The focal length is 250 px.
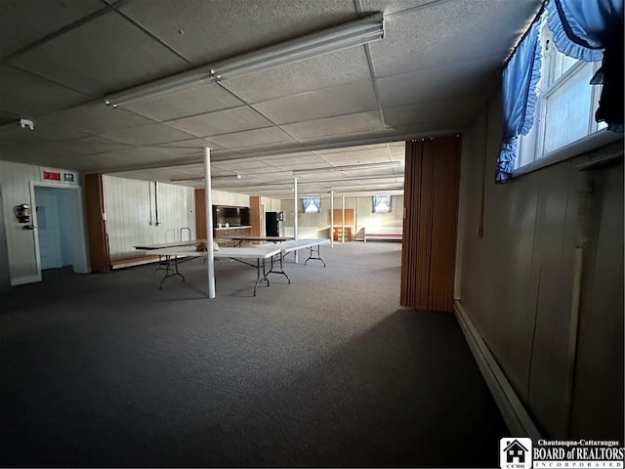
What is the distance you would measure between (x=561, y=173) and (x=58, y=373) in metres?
3.69

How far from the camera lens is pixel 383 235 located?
1230cm

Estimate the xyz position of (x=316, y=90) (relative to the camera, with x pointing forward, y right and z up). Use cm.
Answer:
(221, 4, 130)

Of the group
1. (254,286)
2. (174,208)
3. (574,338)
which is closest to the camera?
(574,338)

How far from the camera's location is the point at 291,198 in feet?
46.3

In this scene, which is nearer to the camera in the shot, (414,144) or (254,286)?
(414,144)

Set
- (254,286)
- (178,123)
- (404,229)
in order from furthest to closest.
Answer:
(254,286) → (404,229) → (178,123)

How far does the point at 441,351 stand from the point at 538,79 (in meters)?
2.19

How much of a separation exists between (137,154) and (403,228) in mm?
4689

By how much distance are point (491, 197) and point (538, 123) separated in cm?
77

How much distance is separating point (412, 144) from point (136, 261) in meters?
7.27

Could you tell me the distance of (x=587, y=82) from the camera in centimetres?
115

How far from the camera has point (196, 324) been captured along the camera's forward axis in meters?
2.95

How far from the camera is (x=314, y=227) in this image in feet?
46.3

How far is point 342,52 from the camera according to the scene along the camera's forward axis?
170 centimetres

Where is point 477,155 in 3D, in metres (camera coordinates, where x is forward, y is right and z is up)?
(2.73, 1.83, 0.87)

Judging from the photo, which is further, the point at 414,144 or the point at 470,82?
the point at 414,144

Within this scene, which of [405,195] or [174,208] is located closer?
[405,195]

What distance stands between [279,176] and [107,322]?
5.11m

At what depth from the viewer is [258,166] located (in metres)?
5.70

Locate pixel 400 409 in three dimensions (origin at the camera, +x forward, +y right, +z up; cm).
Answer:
(159, 57, -114)

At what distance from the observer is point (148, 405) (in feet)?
5.39

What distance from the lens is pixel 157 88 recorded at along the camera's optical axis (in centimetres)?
206
